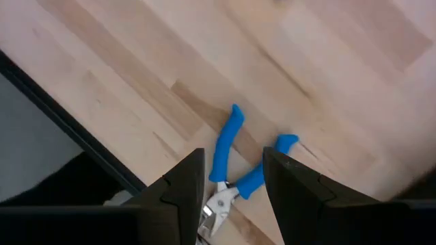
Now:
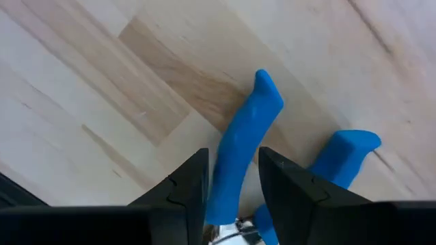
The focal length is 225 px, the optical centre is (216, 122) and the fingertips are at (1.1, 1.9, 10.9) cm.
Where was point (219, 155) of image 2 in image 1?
[216, 146]
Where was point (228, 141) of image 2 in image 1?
[220, 139]
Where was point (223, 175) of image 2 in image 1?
[218, 158]
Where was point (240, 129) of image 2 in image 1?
[226, 133]
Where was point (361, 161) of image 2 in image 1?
[289, 147]
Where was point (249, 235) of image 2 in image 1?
[233, 191]
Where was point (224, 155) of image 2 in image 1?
[217, 144]
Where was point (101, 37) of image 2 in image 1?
[164, 90]
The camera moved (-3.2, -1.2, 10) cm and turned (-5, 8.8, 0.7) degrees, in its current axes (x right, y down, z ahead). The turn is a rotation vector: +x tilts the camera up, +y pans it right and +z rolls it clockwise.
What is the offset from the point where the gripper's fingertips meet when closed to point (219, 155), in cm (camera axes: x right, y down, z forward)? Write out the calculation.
Same point in image 1: (216, 146)
Lens distortion: small
Corrected for the turn = (216, 146) rotated by (5, -8.8, -0.7) degrees = (181, 127)
Disparity in x = 181 - 219 = -38 px
Pixels from centre = 181 - 216 = -35 px
Depth = (focal length * move right - pixels from centre * move ahead) / disparity = (225 * (-3.2) - (-35) * 10) / (-38) = (-720 - (-350)) / (-38) = -370 / (-38) = 9.7 cm
Right of the camera = (x - centre x) * depth / focal length = (219 - 216) * 9.7 / 225 = 0.1 cm
Down from the camera = (y - centre y) * depth / focal length = (155 - 122) * 9.7 / 225 = 1.4 cm
Offset = (right, down, depth) - fingertips = (0.1, 1.4, 9.7) - (1.1, 1.9, 10.9) = (-1.0, -0.5, -1.2) cm
If I closed now, would that point be between the fingertips? yes
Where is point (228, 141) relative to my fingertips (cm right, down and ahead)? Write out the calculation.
Same point in image 1: (220, 139)
Lens distortion: small
Corrected for the turn = (220, 139) rotated by (5, -8.8, -0.7) degrees = (185, 120)
Disparity in x = 185 - 228 = -43 px
Pixels from centre = 185 - 216 = -31 px
Depth = (focal length * move right - pixels from centre * move ahead) / disparity = (225 * (-3.2) - (-31) * 10) / (-43) = (-720 - (-310)) / (-43) = -410 / (-43) = 9.5 cm
Right of the camera = (x - centre x) * depth / focal length = (228 - 216) * 9.5 / 225 = 0.5 cm
Down from the camera = (y - centre y) * depth / focal length = (141 - 122) * 9.5 / 225 = 0.8 cm
Offset = (right, down, depth) - fingertips = (0.5, 0.8, 9.5) - (1.1, 1.9, 10.9) = (-0.6, -1.1, -1.4) cm
If I closed now, would that point be between the fingertips? maybe
